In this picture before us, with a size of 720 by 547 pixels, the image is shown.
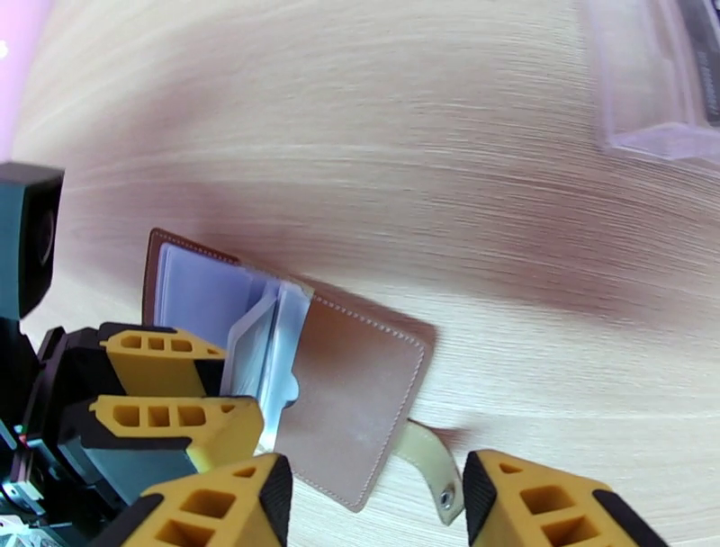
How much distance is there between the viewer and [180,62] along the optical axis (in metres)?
0.182

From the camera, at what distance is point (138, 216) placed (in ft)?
0.686

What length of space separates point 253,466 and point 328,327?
0.311 ft

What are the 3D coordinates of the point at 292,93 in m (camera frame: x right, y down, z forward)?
(-0.038, -0.089, 0.160)

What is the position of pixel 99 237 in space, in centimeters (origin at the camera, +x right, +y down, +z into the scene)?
(-21.2, -3.5, 23.1)

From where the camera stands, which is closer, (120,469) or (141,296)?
(120,469)

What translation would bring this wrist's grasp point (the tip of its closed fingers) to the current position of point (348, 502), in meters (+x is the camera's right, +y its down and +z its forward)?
(-0.016, 0.073, 0.095)

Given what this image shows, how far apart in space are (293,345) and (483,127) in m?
0.129

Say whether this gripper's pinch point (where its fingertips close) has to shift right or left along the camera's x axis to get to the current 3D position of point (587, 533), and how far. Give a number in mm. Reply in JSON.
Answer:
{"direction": "right", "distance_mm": 38}

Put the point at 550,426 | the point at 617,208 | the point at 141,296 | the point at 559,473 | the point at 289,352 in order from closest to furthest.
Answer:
1. the point at 559,473
2. the point at 617,208
3. the point at 550,426
4. the point at 289,352
5. the point at 141,296

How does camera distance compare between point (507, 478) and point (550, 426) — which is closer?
point (507, 478)

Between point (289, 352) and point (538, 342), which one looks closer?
point (538, 342)

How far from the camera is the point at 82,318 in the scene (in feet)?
0.852

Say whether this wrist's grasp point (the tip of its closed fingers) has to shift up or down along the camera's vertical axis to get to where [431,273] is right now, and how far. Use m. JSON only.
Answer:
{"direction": "up", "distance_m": 0.053}

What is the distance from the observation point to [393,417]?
0.167m

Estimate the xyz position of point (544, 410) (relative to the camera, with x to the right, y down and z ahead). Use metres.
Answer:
(0.073, 0.054, 0.142)

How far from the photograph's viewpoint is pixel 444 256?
0.487ft

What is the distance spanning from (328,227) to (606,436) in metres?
0.157

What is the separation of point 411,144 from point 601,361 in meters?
0.118

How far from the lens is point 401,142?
0.482 feet

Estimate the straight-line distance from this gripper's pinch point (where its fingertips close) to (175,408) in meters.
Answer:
0.072

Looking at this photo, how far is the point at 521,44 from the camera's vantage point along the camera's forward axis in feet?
0.401

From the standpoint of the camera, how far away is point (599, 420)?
0.134 metres

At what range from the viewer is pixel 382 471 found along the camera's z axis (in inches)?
6.85

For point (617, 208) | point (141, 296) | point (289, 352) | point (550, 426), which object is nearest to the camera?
point (617, 208)

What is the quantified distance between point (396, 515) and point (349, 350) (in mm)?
98
